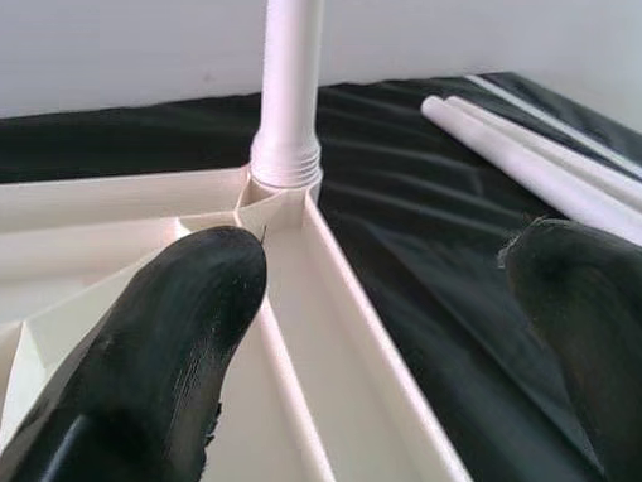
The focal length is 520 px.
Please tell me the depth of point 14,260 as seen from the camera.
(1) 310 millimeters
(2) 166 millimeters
1
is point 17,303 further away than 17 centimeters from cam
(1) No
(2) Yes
2
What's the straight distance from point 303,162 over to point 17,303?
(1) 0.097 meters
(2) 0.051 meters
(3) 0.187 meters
3
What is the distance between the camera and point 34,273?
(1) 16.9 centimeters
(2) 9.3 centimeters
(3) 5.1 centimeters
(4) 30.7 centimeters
4
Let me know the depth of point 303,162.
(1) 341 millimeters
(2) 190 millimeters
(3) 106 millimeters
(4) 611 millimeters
1
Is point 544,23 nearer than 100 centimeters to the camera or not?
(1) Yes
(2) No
1
